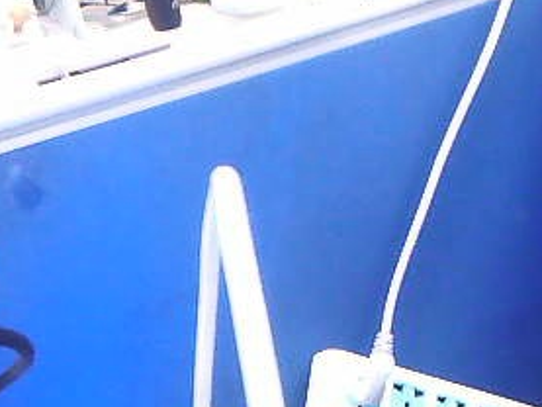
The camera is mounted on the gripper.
Distance from camera to the point at (316,220) minus distance to the point at (96,155): what is it? About 3.5 inches
